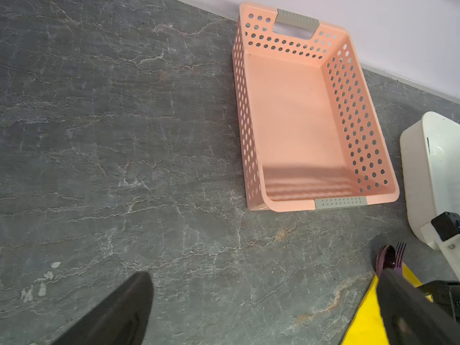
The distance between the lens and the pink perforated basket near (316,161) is 394 mm.
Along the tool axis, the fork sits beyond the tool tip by 220 mm.
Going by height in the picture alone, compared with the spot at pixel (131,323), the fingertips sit higher.
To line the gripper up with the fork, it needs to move 240 mm to the right.
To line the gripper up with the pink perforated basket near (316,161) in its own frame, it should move 101 mm to the right and 101 mm down.
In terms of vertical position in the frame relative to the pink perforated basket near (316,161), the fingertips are further down.
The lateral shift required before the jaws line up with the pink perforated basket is 101 mm to the right.
